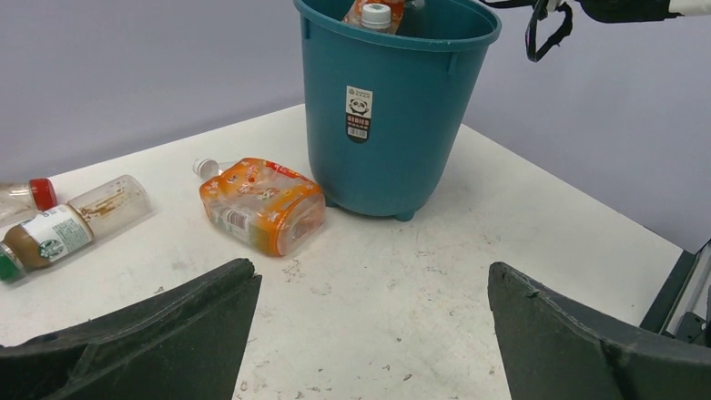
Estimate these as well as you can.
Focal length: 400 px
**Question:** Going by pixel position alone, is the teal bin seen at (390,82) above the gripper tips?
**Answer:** Yes.

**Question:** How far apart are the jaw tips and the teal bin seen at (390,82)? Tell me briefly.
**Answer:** I estimate 12.0 inches.

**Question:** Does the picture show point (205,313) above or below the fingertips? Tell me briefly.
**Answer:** Point (205,313) appears below the fingertips in the picture.

